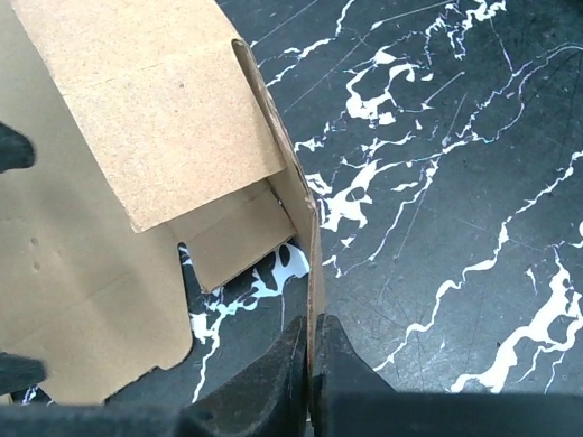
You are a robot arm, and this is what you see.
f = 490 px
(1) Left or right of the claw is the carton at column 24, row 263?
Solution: Going by the photo, left.
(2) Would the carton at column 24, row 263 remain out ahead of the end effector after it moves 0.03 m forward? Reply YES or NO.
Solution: YES
